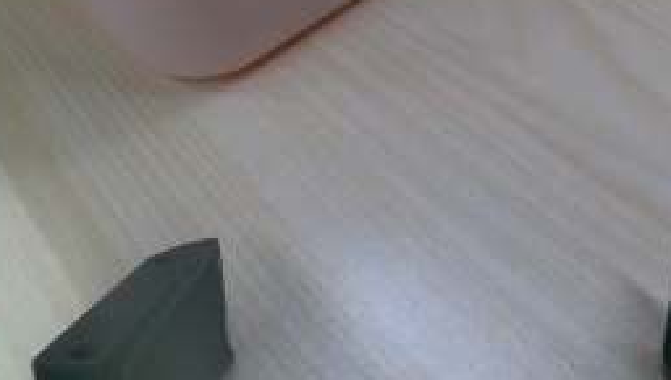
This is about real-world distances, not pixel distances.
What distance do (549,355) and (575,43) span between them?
8.1 cm

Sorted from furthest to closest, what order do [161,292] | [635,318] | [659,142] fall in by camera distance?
[659,142], [635,318], [161,292]

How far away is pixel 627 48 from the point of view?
13.7cm

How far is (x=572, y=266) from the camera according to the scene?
0.107 metres

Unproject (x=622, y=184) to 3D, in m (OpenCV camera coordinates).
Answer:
(0.061, -0.001, 0.116)

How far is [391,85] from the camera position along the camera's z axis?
0.138 metres

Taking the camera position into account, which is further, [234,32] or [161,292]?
[234,32]

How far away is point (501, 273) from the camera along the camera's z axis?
108 mm

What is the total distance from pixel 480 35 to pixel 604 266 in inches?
2.66

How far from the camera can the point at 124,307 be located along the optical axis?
72 mm

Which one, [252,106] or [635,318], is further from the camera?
[252,106]

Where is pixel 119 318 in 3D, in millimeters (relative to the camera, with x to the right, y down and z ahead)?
(-25, 15, 69)

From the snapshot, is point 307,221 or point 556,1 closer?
point 307,221

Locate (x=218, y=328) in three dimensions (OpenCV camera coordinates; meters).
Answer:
(-0.019, 0.023, 0.093)

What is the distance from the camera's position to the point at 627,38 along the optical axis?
0.139 meters

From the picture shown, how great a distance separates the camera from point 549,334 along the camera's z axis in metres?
0.100

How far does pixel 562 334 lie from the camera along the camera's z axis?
10.0 cm

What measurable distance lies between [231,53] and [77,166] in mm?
43

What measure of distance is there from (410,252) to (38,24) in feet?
0.387

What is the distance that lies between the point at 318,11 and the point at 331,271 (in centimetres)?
6.9

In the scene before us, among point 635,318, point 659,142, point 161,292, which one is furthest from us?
point 659,142

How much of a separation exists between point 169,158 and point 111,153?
0.014 metres

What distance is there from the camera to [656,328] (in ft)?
0.324
